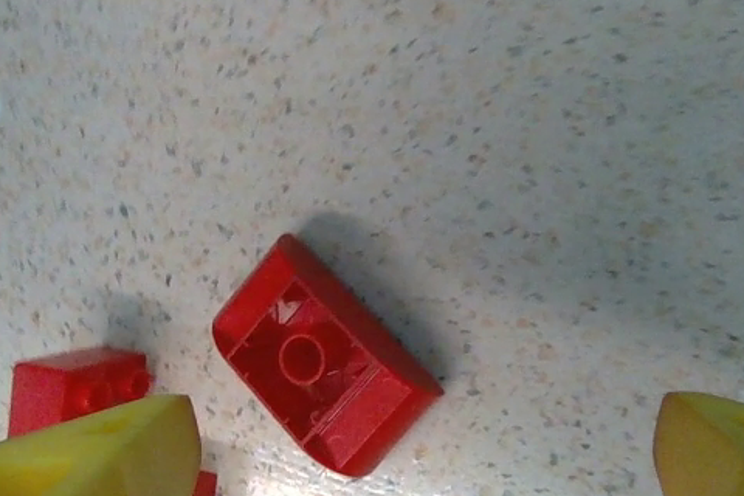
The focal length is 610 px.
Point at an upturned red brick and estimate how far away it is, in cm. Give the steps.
Pixel: (324, 354)
Endpoints: (242, 285), (398, 440)
Size in pixels = √((398 - 242)² + (440 - 285)²) = 220 px
True size ≈ 5.8 cm
Distance from the camera = focal length · true size / size in pixels = 610 · 5.8 / 220 = 16.1 cm
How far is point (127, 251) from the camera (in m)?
0.201
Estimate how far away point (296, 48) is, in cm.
18.8
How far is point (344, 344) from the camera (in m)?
0.156
